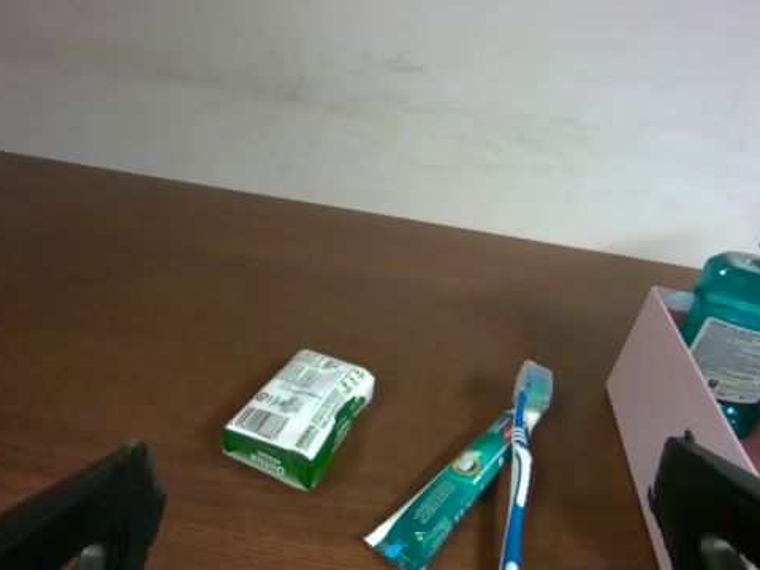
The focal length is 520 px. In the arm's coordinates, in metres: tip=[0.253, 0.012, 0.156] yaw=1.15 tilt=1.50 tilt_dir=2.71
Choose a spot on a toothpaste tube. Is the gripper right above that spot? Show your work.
Toothpaste tube: pixel (407, 537)
Going straight down, the gripper lands: below the picture
Offset right in the picture ≈ 0.025 m
Offset up in the picture ≈ 0.094 m
Picture right, in the arm's axes = (cos(yaw), sin(yaw)) = (cos(1.15), sin(1.15)) = (0.408, 0.913)
Picture up, in the arm's axes = (-sin(yaw), cos(yaw)) = (-0.913, 0.408)
Move = offset right × picture right + offset up × picture up = 0.025 × (0.408, 0.913) + 0.094 × (-0.913, 0.408) = (-0.076, 0.061) m
New position = tip + move = (0.253, 0.012) + (-0.076, 0.061) = (0.177, 0.073) m
Distance to move = √((-0.076)² + 0.061²) = 0.097 m
Lined up (within 0.02 m)? 0.097 ≥ 0.02, so no
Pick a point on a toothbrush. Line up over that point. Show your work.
Toothbrush: pixel (534, 385)
Going straight down, the gripper lands: below the picture
Offset right in the picture ≈ 0.105 m
Offset up in the picture ≈ 0.198 m
Picture right, in the arm's axes = (cos(yaw), sin(yaw)) = (cos(1.15), sin(1.15)) = (0.408, 0.913)
Picture up, in the arm's axes = (-sin(yaw), cos(yaw)) = (-0.913, 0.408)
Move = offset right × picture right + offset up × picture up = 0.105 × (0.408, 0.913) + 0.198 × (-0.913, 0.408) = (-0.138, 0.177) m
New position = tip + move = (0.253, 0.012) + (-0.138, 0.177) = (0.115, 0.189) m
Distance to move = √((-0.138)² + 0.177²) = 0.224 m
Already lined up (within 0.02 m)? 0.224 ≥ 0.02, so no
